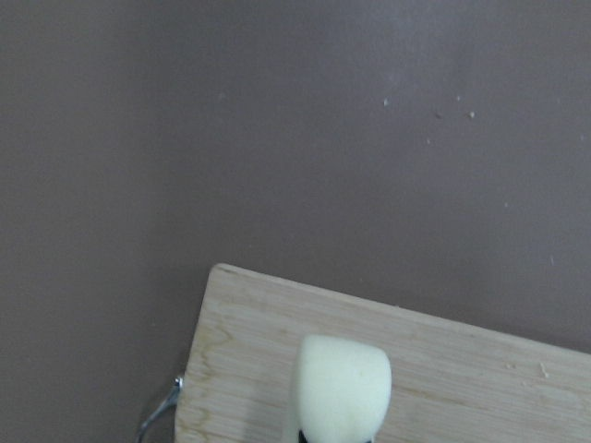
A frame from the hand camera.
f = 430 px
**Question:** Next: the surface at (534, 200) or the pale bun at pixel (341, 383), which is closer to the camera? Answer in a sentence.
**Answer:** Depth-wise, of the surface at (534, 200) and the pale bun at pixel (341, 383), the nearer is the pale bun at pixel (341, 383).

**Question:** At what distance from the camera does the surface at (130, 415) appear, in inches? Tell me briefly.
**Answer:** The depth of the surface at (130, 415) is 9.5in.

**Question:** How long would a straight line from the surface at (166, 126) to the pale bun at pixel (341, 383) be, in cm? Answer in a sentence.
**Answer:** The Euclidean distance from the surface at (166, 126) to the pale bun at pixel (341, 383) measures 17.6cm.

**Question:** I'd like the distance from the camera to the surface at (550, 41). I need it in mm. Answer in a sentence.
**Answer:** The range from the camera to the surface at (550, 41) is 255mm.

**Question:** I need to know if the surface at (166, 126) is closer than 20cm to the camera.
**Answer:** No

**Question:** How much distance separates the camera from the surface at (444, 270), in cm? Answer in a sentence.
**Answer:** In camera coordinates, the surface at (444, 270) has a depth of 24.7cm.

